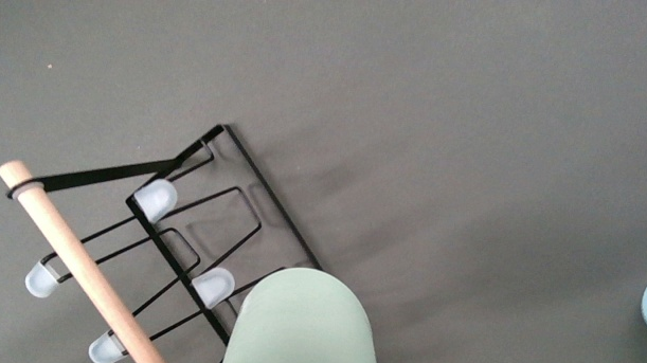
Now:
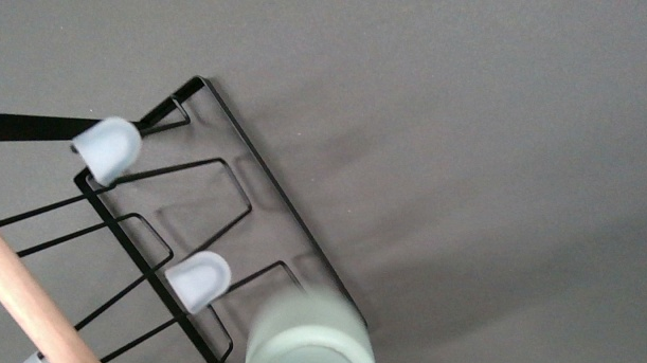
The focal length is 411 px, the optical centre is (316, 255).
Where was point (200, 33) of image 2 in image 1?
[222, 90]
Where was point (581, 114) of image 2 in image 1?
[523, 155]
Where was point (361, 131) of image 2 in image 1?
[347, 166]
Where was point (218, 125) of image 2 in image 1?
[235, 160]
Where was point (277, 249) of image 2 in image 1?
[281, 257]
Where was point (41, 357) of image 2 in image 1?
[111, 334]
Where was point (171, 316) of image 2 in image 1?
[198, 309]
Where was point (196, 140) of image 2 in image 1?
[218, 171]
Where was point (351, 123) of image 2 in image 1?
[338, 160]
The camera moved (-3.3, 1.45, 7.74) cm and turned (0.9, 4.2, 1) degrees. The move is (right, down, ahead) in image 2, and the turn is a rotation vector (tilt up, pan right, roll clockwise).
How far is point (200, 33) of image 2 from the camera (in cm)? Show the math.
Match in image 1: (222, 90)
Lens distortion: small
Corrected for the turn = (222, 90) rotated by (-0.9, -4.2, -1) degrees = (188, 96)
Disparity in y = 96 - 33 = 63 px
Pixels from centre = 96 - 255 = -159 px
Depth = (focal length * move down - pixels from centre * move ahead) / disparity = (411 * 1.45 - (-159) * 7.74) / 63 = (595.95 - (-1230.66)) / 63 = 1826.61 / 63 = 29.0 cm
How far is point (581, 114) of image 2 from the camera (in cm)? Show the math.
Match in image 1: (523, 155)
Lens distortion: small
Corrected for the turn = (523, 155) rotated by (-0.9, -4.2, -1) degrees = (484, 162)
Disparity in x = 484 - 581 = -97 px
Pixels from centre = 484 - 316 = 168 px
Depth = (focal length * move right - pixels from centre * move ahead) / disparity = (411 * (-3.3) - 168 * 7.74) / (-97) = (-1356.3 - 1300.32) / (-97) = -2656.62 / (-97) = 27.4 cm
